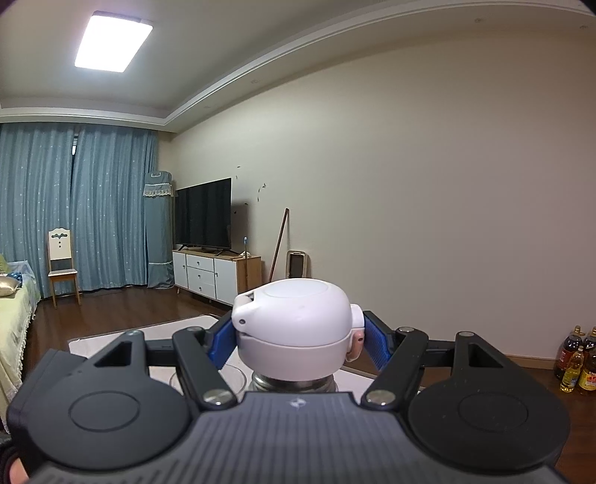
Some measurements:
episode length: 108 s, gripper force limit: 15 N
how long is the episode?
The episode is 108 s long.
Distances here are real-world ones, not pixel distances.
Work out how far the spot at (245, 161) is from the spot at (331, 248).
approximately 1.24 m
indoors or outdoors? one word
Indoors
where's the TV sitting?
The TV is on top of the white and wood cabinet against the wall.
What's the 3D distance the white domed cap at (294, 328) to the spot at (309, 183)?
approximately 2.07 m
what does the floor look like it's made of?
Dark wood
